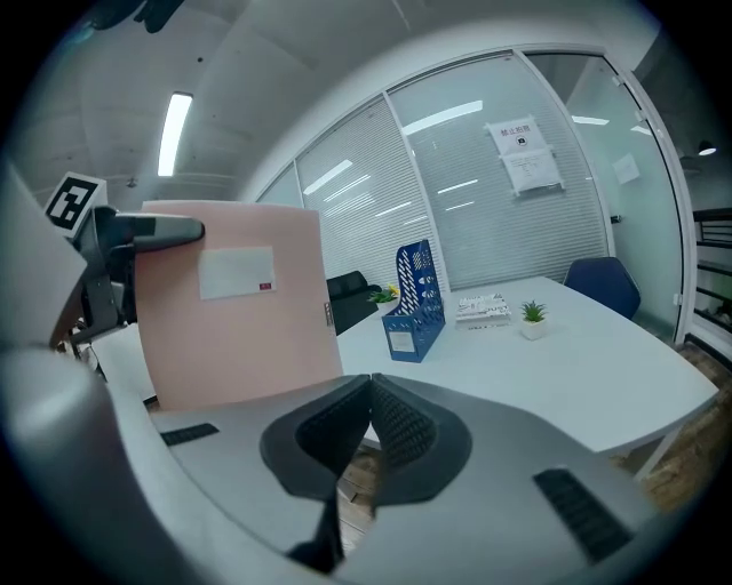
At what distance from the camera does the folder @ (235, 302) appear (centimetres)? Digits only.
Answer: 16.6
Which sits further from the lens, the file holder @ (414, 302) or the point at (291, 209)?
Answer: file holder @ (414, 302)
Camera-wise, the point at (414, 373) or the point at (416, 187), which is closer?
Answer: point at (414, 373)
